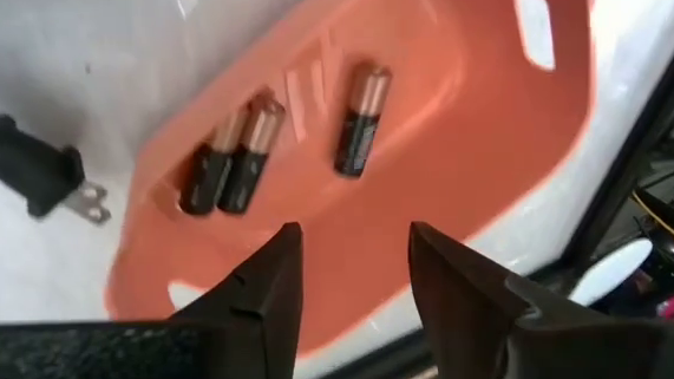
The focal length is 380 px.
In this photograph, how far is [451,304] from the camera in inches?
3.24

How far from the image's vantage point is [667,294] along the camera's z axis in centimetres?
150.5

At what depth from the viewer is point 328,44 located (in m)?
0.141

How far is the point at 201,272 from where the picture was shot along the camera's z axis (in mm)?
148

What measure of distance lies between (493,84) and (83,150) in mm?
158

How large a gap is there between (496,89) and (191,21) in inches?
4.65

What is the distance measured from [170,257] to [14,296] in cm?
8.0

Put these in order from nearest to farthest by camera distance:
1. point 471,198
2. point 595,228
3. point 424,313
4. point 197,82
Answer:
point 424,313 < point 197,82 < point 471,198 < point 595,228

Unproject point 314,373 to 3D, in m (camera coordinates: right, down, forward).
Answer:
(-0.019, 0.156, 0.328)

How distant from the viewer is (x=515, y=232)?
0.320 meters

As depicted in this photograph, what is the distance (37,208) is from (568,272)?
1.478ft

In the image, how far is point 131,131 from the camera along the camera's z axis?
0.443ft

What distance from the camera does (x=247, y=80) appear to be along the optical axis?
107 millimetres

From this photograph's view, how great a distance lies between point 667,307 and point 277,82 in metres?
1.896

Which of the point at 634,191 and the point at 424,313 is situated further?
the point at 634,191

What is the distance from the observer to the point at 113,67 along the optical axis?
0.120 meters

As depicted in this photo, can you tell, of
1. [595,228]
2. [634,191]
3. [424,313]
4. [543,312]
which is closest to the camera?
[543,312]

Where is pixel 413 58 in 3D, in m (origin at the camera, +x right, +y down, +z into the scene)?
(0.032, -0.055, 0.161)

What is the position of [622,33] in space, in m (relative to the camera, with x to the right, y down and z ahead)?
(0.161, -0.088, 0.218)

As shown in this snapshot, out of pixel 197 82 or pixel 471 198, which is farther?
pixel 471 198

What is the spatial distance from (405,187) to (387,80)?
0.048 metres

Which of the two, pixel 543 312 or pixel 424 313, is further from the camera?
pixel 424 313

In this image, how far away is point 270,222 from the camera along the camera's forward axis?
7.20 inches
